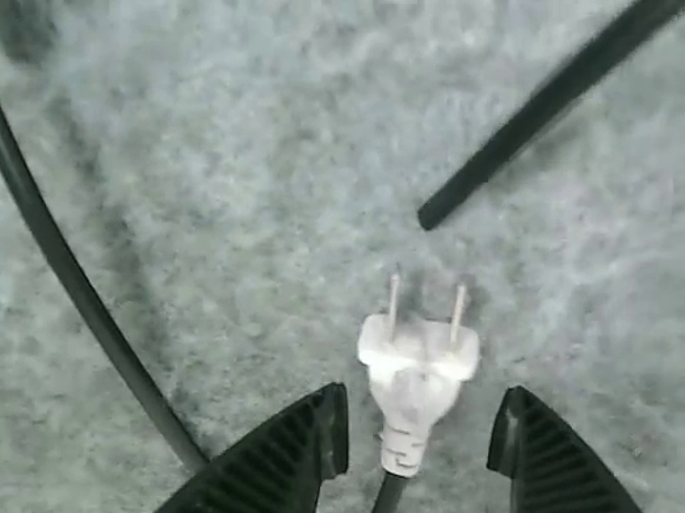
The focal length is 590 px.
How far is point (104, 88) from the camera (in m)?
0.111
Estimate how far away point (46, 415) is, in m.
0.142
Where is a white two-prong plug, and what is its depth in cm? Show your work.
Pixel: (419, 361)
Opposite edges: (359, 340), (457, 396)
Size in the image = √((457 - 359)² + (396 - 340)²) = 113 px
Actual size ≈ 2.5 cm
Depth = focal length × actual size / size in the image = 590 × 2.5 / 113 = 13.1 cm
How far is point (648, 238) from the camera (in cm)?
12.2
